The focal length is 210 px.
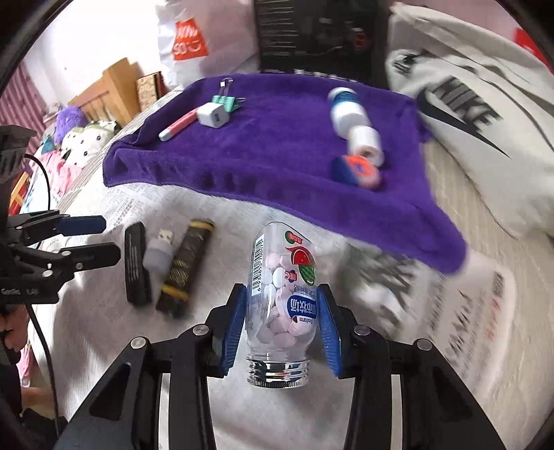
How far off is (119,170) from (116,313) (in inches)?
6.94

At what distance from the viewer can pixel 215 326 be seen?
3.10 inches

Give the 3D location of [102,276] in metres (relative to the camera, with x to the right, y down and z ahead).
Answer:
(-0.172, 0.040, 0.148)

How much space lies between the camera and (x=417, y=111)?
0.625 feet

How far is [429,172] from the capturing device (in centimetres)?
18.5

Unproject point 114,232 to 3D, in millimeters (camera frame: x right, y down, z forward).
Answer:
(-177, -3, 176)

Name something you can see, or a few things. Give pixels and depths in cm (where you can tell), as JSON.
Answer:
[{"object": "purple towel", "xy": [277, 155], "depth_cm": 19.7}, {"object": "black stick", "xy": [136, 262], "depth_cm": 14.4}, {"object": "clear candy bottle", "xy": [281, 294]}, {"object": "highlighter", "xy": [178, 126], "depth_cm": 23.9}]

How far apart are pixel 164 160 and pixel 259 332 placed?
17.1 cm

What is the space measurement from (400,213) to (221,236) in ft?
0.43

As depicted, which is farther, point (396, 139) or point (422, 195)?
point (396, 139)

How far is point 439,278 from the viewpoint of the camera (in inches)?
4.99

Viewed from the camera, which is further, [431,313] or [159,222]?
[159,222]

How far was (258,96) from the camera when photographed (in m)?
0.27

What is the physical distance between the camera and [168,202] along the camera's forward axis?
0.19m

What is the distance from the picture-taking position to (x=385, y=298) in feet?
0.42

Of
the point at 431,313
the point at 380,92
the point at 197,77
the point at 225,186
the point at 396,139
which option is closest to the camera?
the point at 431,313

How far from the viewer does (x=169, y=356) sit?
0.06m

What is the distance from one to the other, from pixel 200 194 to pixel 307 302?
143 mm
